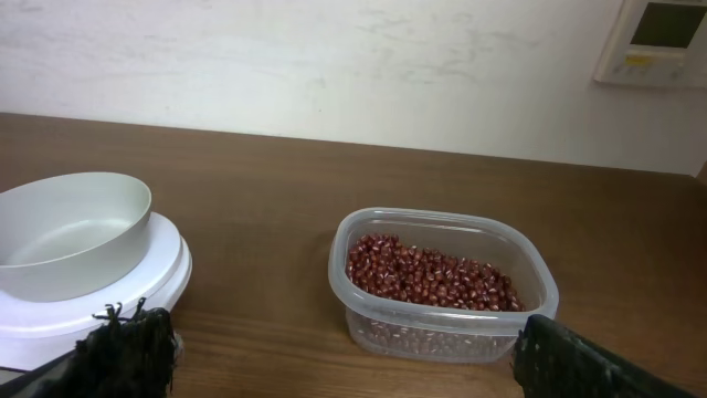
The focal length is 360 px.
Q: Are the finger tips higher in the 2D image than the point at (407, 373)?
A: Yes.
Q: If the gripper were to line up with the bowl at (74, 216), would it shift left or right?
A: Left.
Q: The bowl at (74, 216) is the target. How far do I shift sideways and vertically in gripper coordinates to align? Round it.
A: Left: 10 in; down: 3 in.
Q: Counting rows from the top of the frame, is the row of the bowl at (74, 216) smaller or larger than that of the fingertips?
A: Smaller.
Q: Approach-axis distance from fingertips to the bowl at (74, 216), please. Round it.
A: 8 in.
